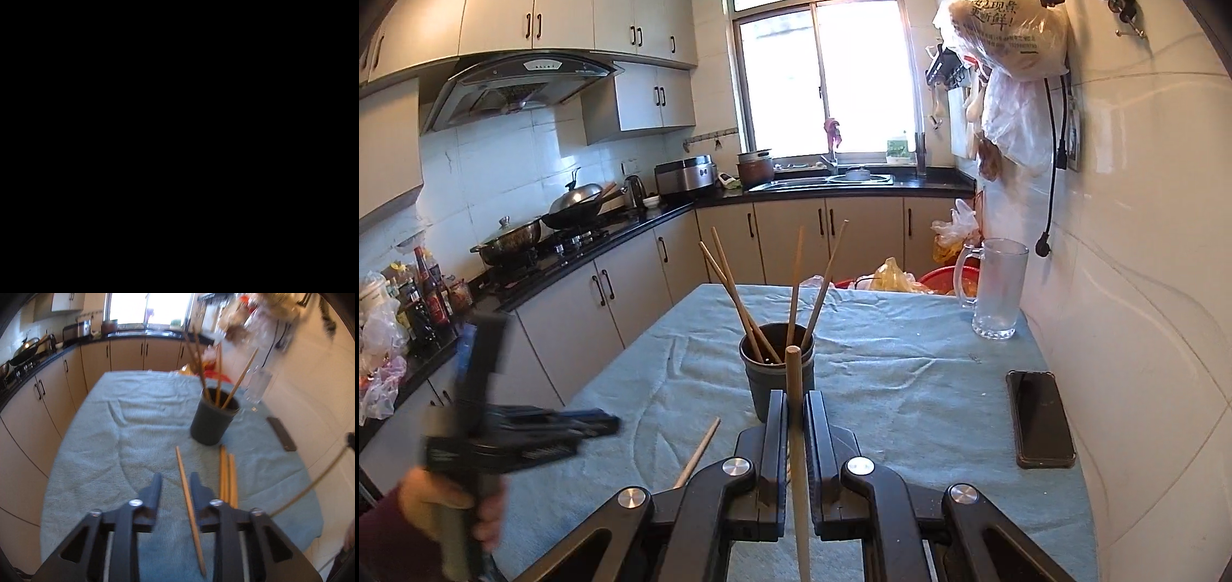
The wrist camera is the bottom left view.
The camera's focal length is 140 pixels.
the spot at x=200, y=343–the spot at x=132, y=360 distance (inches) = 28.8
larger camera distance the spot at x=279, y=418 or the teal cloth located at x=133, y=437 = spot at x=279, y=418
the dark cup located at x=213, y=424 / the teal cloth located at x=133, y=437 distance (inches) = 6.3
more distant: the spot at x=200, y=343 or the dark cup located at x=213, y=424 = spot at x=200, y=343
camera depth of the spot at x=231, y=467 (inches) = 10.1
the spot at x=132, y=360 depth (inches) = 47.3
